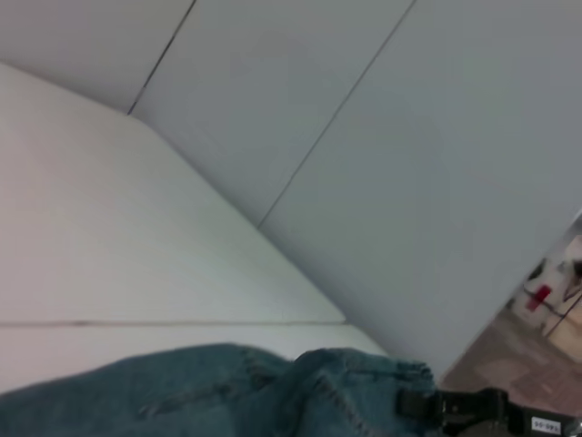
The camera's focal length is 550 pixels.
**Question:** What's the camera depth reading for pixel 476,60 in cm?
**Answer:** 80.0cm

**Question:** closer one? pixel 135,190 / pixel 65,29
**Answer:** pixel 135,190

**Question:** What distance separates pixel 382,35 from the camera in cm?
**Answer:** 87.7cm

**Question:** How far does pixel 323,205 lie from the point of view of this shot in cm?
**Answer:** 88.8cm

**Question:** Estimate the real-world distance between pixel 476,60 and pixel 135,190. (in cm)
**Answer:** 51.2cm

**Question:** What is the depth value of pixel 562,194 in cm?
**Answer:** 72.7cm

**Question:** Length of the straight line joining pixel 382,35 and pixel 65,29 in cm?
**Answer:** 51.2cm

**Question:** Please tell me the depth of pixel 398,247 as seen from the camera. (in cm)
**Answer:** 81.8cm

